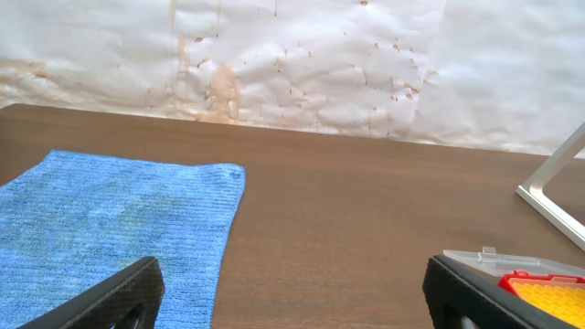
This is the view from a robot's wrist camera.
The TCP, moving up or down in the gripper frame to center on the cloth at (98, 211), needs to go 13.0 centimeters down.
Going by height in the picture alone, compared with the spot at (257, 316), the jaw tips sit higher.
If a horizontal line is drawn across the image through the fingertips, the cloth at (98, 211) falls above it.
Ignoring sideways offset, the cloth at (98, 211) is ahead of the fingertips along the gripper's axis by 20.2 centimeters.
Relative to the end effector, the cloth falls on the left.
